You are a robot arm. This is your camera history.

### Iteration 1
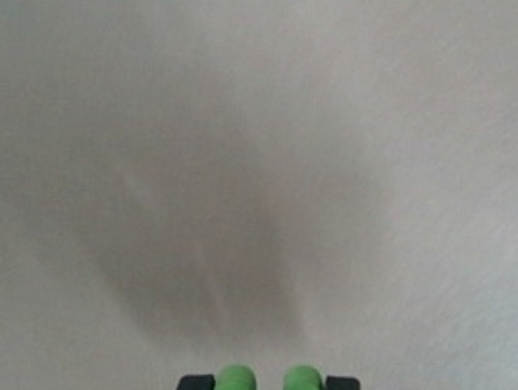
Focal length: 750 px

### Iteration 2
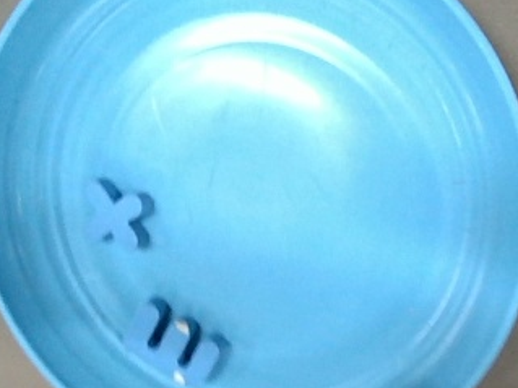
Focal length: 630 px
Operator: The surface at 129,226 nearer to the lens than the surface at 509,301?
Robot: Nope.
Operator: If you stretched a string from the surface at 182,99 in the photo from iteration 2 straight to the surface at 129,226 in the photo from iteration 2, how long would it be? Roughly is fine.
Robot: Estimated: 2 inches.

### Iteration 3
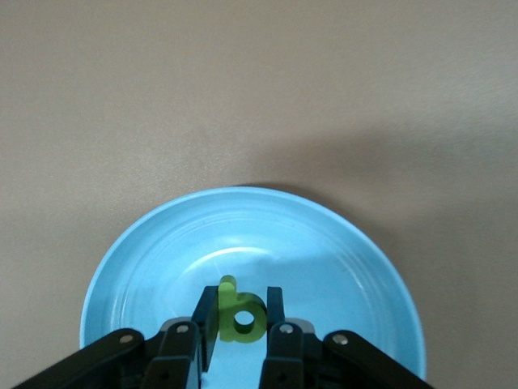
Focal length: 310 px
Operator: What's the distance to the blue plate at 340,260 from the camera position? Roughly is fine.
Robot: Approximately 7 inches.

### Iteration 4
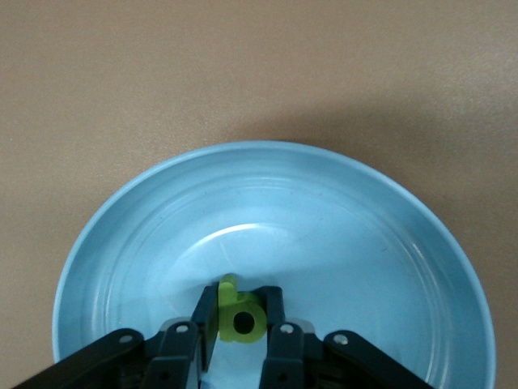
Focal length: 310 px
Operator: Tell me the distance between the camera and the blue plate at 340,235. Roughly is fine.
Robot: Maybe 6 inches.

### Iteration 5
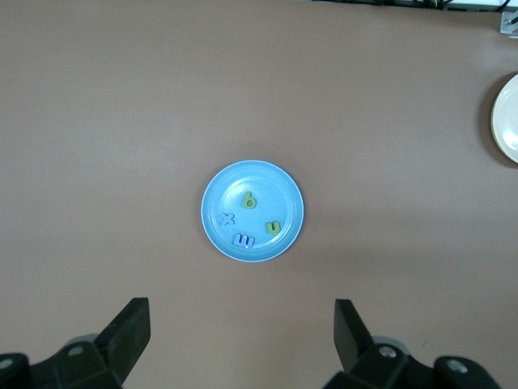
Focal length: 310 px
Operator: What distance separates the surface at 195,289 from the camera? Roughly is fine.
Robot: 25 inches from the camera.
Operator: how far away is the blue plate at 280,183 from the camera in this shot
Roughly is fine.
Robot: The depth is 25 inches.
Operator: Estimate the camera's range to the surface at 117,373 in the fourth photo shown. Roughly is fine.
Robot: 4 inches from the camera.
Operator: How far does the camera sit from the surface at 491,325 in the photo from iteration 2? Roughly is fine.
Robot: Estimated at 8 inches.
